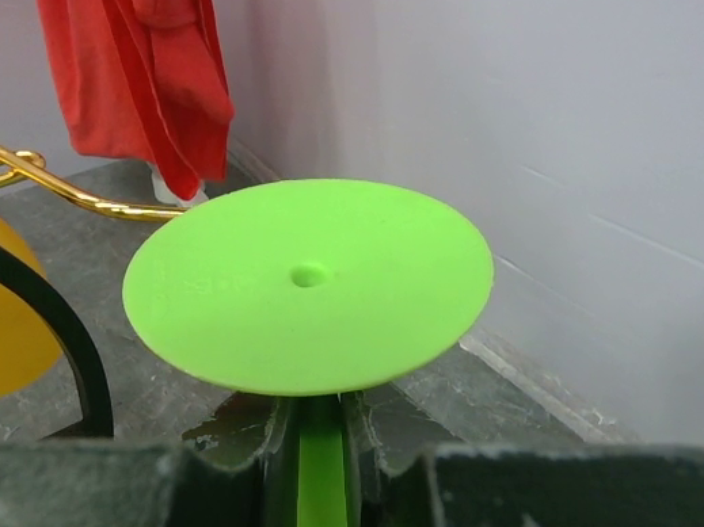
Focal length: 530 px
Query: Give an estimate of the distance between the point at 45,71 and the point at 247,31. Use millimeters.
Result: roughly 300 millimeters
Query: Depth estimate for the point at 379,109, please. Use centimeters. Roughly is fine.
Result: It's about 42 centimeters away.
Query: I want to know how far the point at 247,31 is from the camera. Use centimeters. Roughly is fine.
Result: Estimated at 56 centimeters.
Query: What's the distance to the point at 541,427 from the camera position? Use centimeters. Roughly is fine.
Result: Approximately 37 centimeters.
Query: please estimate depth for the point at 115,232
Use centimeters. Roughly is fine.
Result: It's roughly 56 centimeters from the lens.
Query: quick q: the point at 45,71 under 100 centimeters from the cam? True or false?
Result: true
